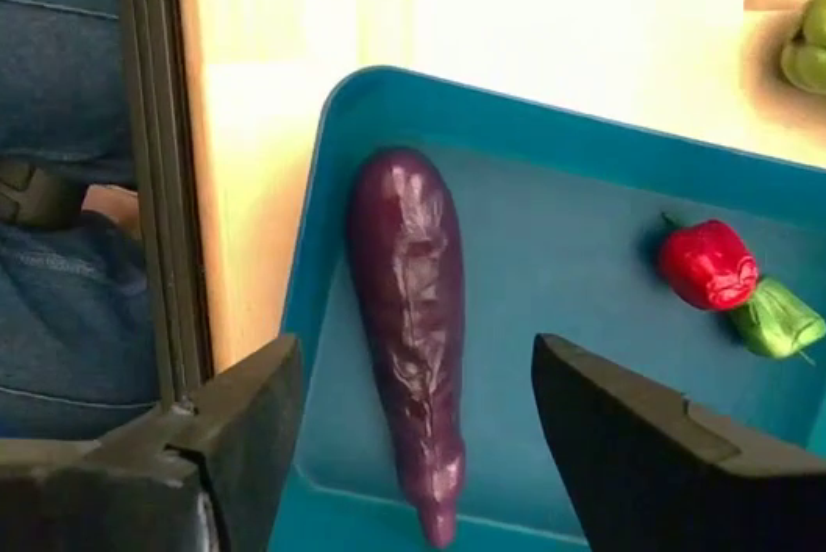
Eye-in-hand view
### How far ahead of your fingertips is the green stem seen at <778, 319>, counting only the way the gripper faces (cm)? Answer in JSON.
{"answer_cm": 9.1}

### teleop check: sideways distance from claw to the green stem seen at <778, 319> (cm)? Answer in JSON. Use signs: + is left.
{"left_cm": -15.3}

